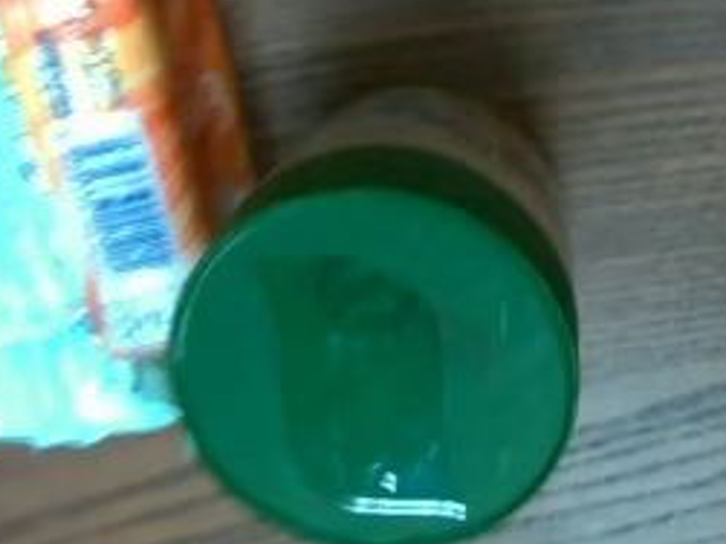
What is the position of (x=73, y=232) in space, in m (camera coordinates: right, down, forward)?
(-0.053, -0.007, 0.180)

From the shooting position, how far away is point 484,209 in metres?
0.138

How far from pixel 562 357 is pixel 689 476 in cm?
12.1

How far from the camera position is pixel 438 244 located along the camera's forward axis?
13.6cm

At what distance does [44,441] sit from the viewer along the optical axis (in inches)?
9.86

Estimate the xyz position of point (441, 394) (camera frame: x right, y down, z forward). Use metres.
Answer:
(0.012, 0.019, 0.143)

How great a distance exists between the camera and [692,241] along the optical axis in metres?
0.215

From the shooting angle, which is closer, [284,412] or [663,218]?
[284,412]

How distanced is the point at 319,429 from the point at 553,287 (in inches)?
1.69

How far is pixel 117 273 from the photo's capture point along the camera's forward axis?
0.182 m

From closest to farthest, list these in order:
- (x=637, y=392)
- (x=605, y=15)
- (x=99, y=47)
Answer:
(x=99, y=47) < (x=605, y=15) < (x=637, y=392)

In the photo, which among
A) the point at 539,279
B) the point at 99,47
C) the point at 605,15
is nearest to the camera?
the point at 539,279

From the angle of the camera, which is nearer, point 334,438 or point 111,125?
point 334,438

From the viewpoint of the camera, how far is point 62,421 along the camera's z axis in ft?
0.782

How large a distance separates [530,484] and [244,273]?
0.055 meters

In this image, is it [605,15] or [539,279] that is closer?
[539,279]

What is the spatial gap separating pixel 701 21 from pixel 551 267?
90 millimetres

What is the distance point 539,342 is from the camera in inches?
5.42

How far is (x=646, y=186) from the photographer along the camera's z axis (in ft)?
0.698

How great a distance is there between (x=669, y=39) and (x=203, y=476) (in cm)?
16.4

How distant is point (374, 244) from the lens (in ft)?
0.450

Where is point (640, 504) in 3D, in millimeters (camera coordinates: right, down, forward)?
(75, 62, 242)

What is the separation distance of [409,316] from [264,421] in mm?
29
